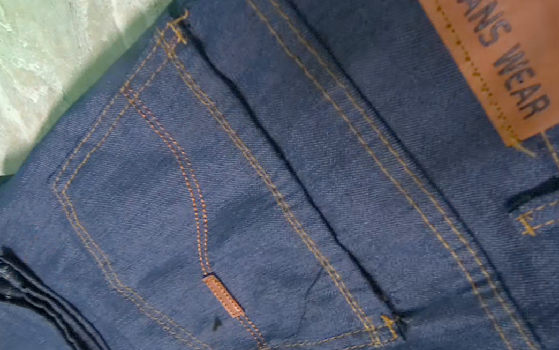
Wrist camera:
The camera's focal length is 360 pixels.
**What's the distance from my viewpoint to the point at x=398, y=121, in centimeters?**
11.9

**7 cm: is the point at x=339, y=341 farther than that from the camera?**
Yes

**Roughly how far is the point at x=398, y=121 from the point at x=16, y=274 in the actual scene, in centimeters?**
27.8

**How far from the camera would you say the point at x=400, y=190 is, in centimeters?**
13.0

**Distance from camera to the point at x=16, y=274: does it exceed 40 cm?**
No

